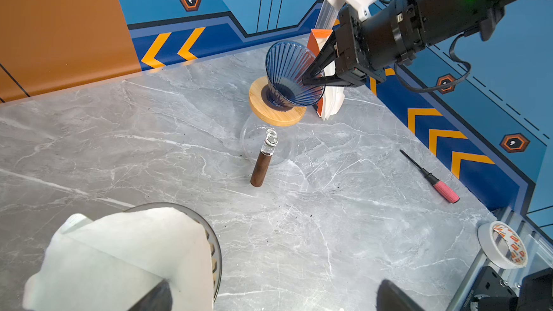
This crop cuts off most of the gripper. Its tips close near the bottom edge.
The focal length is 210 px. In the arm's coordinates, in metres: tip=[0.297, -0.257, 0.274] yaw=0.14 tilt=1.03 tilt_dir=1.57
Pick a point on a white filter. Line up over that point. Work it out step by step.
White filter: at (121, 265)
Spot straight below the gripper: (232, 306)
Gap right in the picture ~ -0.089 m
Gap up in the picture ~ 0.020 m
Picture right, in the arm's axes = (cos(yaw), sin(yaw)) = (cos(0.14), sin(0.14)) = (0.990, 0.140)
Picture up, in the arm's axes = (-sin(yaw), cos(yaw)) = (-0.140, 0.990)
Move = gap right * picture right + gap up * picture up = -0.089 * (0.990, 0.140) + 0.020 * (-0.140, 0.990) = (-0.091, 0.007) m
New position = tip + move = (0.297, -0.257) + (-0.091, 0.007) = (0.206, -0.250) m
Distance to move = sqrt((-0.091)**2 + 0.007**2) = 0.091 m
Lined up before moving (within 0.02 m)? 0.091 >= 0.02, so no
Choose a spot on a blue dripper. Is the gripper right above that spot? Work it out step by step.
Blue dripper: at (285, 71)
Spot straight below the gripper: (232, 306)
Gap right in the picture ~ 0.043 m
Gap up in the picture ~ 0.295 m
Picture right, in the arm's axes = (cos(yaw), sin(yaw)) = (cos(0.14), sin(0.14)) = (0.990, 0.140)
Picture up, in the arm's axes = (-sin(yaw), cos(yaw)) = (-0.140, 0.990)
Move = gap right * picture right + gap up * picture up = 0.043 * (0.990, 0.140) + 0.295 * (-0.140, 0.990) = (0.001, 0.298) m
New position = tip + move = (0.297, -0.257) + (0.001, 0.298) = (0.298, 0.041) m
Distance to move = sqrt(0.001**2 + 0.298**2) = 0.298 m
Lined up (within 0.02 m)? 0.298 >= 0.02, so no
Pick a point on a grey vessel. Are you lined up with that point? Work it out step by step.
Grey vessel: at (215, 248)
Spot straight below the gripper: (232, 306)
Gap right in the picture ~ -0.030 m
Gap up in the picture ~ 0.037 m
Picture right, in the arm's axes = (cos(yaw), sin(yaw)) = (cos(0.14), sin(0.14)) = (0.990, 0.140)
Picture up, in the arm's axes = (-sin(yaw), cos(yaw)) = (-0.140, 0.990)
Move = gap right * picture right + gap up * picture up = -0.030 * (0.990, 0.140) + 0.037 * (-0.140, 0.990) = (-0.035, 0.032) m
New position = tip + move = (0.297, -0.257) + (-0.035, 0.032) = (0.262, -0.225) m
Distance to move = sqrt((-0.035)**2 + 0.032**2) = 0.047 m
Lined up (within 0.02 m)? 0.047 >= 0.02, so no
